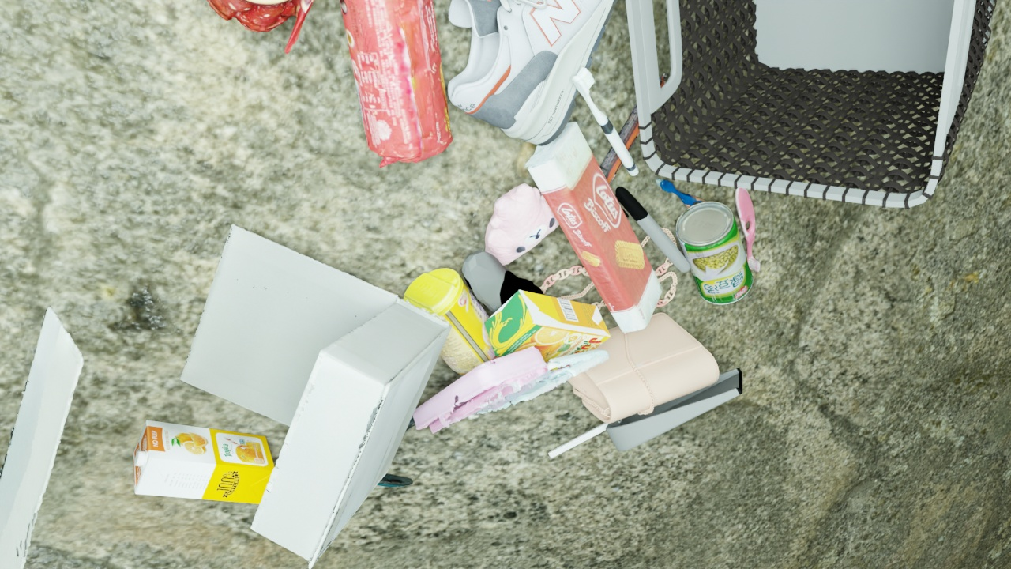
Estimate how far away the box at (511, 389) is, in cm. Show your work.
Opposite edges: (413, 419), (606, 351)
Real size ~ 21.4 cm
Apparent size = sqrt((606 - 413)**2 + (419 - 351)**2) = 205 px
Focal length ~ 720 px
Distance from the camera = focal length * real size / apparent size = 720 * 21.4 / 205 = 75.2 cm
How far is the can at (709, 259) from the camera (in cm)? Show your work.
Opposite edges: (694, 204), (737, 301)
Real size ~ 12.6 cm
Apparent size = sqrt((737 - 694)**2 + (301 - 204)**2) = 106 px
Distance from the camera = focal length * real size / apparent size = 720 * 12.6 / 106 = 85.6 cm
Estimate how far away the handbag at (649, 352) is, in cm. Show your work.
Opposite edges: (573, 265), (621, 420)
Real size ~ 18.6 cm
Apparent size = sqrt((621 - 573)**2 + (420 - 265)**2) = 162 px
Distance from the camera = focal length * real size / apparent size = 720 * 18.6 / 162 = 82.7 cm
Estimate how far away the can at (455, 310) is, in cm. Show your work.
Opposite edges: (423, 273), (482, 363)
Real size ~ 11.0 cm
Apparent size = sqrt((482 - 423)**2 + (363 - 273)**2) = 108 px
Distance from the camera = focal length * real size / apparent size = 720 * 11.0 / 108 = 73.3 cm
